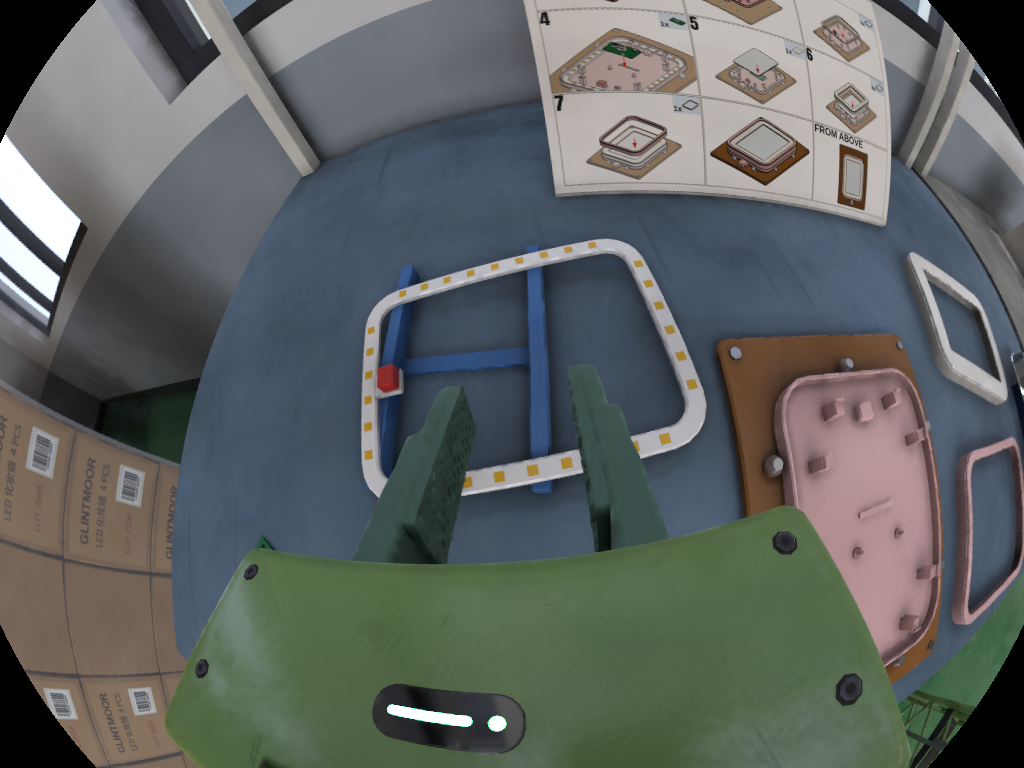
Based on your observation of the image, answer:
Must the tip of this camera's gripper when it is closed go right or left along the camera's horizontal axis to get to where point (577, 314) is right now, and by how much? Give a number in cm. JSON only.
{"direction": "right", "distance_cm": 4.0}

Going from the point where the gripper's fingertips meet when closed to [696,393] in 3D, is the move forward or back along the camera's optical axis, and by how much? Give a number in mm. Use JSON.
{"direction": "forward", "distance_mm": 21}

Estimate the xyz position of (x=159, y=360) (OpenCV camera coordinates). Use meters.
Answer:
(-1.902, -0.127, 1.130)

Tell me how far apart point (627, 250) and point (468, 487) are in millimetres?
183

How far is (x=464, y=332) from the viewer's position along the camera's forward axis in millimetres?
234

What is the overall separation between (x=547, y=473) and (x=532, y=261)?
0.141m

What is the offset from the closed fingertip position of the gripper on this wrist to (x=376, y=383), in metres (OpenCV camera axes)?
(-0.091, -0.001, 0.061)

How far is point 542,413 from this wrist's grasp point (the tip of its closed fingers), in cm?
4.2

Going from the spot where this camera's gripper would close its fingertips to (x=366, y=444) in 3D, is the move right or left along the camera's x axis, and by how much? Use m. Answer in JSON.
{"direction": "left", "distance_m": 0.092}

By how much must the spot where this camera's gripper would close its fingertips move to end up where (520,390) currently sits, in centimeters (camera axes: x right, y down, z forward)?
(0.2, 0.3, 6.3)

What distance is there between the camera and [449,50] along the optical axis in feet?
1.033

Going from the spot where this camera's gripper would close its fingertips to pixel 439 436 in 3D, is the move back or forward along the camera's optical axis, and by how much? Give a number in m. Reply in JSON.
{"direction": "back", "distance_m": 0.042}

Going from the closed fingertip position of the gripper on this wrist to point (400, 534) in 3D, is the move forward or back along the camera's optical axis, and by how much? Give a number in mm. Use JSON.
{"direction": "back", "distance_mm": 74}

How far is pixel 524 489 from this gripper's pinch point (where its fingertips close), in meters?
0.070

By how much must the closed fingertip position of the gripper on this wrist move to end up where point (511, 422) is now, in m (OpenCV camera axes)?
(-0.004, 0.022, 0.056)

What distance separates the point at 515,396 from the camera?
20.8cm

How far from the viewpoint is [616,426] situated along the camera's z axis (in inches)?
3.48

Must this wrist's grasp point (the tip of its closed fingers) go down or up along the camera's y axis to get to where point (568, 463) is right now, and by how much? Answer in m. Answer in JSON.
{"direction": "down", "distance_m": 0.039}

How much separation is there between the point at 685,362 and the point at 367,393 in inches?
7.63

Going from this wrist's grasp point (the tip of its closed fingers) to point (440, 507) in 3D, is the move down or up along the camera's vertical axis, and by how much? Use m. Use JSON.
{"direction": "down", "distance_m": 0.034}
